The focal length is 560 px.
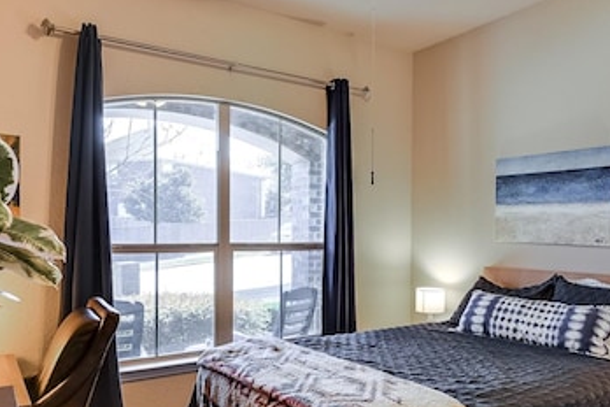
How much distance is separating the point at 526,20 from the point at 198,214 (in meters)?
2.58

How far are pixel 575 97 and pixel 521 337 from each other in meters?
1.58

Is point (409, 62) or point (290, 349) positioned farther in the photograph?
point (409, 62)

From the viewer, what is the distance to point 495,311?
3.09 meters

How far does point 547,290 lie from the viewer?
3140mm

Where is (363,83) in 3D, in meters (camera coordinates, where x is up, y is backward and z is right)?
(0.95, -4.44, 0.48)

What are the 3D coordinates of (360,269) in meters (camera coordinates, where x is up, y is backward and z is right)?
(-0.52, -4.40, 0.45)

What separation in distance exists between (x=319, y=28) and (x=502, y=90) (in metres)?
1.43

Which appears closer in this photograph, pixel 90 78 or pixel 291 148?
pixel 90 78

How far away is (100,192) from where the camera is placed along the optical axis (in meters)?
3.26

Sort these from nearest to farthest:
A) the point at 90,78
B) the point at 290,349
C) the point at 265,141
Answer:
the point at 290,349, the point at 90,78, the point at 265,141

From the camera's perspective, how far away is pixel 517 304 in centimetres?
302

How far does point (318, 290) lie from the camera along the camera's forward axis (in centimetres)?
426

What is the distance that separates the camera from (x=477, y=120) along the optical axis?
13.4 feet

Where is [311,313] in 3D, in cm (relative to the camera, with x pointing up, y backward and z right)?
(-83, -424, 6)

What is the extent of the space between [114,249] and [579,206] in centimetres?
284

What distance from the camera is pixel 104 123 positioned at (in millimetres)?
3451

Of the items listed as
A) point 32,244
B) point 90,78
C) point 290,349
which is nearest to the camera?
point 32,244

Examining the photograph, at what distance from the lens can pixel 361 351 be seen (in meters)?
2.71

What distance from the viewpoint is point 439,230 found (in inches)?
173

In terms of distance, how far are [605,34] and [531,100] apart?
0.61 metres

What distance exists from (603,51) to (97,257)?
3198mm

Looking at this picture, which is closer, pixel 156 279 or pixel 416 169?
pixel 156 279
